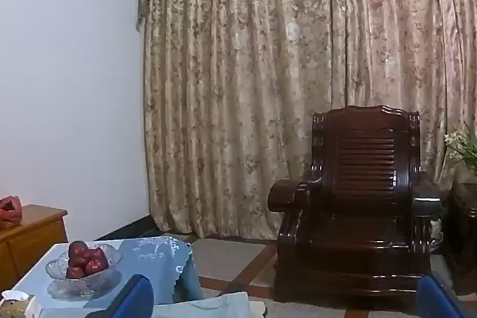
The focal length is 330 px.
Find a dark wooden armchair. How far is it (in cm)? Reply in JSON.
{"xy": [354, 233], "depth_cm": 166.7}
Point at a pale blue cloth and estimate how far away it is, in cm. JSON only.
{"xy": [162, 259], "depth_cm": 108.5}
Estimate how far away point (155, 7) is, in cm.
248.0
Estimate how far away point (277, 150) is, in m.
2.44
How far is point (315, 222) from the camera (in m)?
1.83
